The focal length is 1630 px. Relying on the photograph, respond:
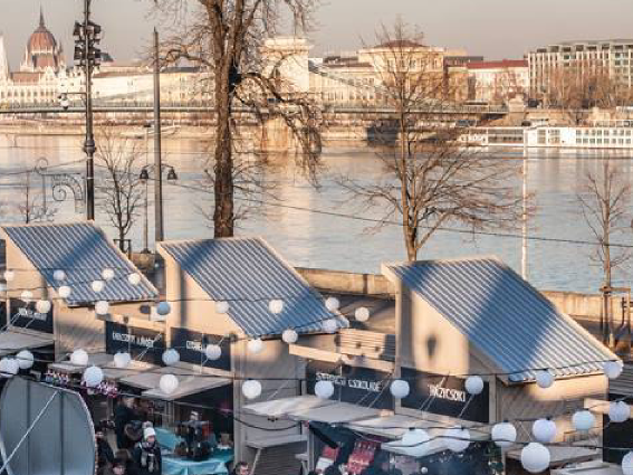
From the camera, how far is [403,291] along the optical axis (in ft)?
52.3

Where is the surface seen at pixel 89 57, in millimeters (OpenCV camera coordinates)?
(-4045, -3209, 28943)

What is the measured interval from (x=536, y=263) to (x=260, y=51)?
101 ft

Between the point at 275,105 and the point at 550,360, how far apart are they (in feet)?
48.2

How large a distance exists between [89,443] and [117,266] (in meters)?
11.1

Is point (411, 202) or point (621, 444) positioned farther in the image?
point (411, 202)

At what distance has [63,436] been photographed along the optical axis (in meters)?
10.0

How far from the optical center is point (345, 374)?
16802 mm

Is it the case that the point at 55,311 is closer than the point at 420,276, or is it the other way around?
the point at 420,276

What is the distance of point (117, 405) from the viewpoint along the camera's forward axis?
18.7m

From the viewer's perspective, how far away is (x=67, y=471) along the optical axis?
32.9 feet

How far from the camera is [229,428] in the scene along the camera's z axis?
17.7m

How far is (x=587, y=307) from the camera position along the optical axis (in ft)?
113

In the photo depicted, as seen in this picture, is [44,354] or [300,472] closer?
[300,472]

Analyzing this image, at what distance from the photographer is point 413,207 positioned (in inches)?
1344

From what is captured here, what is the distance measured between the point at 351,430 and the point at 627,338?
15.8 metres

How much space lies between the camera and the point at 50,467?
33.4 feet

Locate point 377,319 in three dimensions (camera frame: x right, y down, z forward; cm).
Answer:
(132, 176, 3511)

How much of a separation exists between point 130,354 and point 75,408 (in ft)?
29.8

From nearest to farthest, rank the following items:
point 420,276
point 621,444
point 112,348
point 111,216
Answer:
point 621,444 < point 420,276 < point 112,348 < point 111,216

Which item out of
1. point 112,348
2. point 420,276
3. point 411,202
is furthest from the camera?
point 411,202

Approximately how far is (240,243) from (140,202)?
192 feet

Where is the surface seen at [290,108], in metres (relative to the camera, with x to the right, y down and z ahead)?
(-0.48, -2.36, 30.04)
